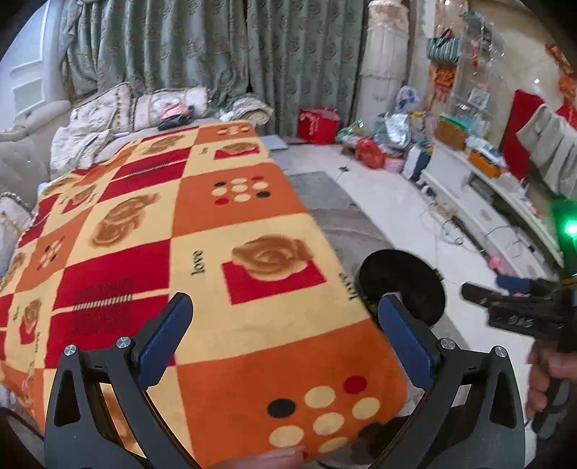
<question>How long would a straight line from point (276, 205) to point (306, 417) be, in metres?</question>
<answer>~0.432 metres.</answer>
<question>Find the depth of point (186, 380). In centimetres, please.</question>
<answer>~23.4 centimetres.</answer>
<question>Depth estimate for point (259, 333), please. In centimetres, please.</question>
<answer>~29.8 centimetres.</answer>
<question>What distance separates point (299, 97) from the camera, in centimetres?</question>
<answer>~195.4 centimetres.</answer>
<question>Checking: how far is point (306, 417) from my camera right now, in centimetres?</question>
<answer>~21.1 centimetres.</answer>
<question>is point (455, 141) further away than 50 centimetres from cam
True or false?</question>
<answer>True.</answer>
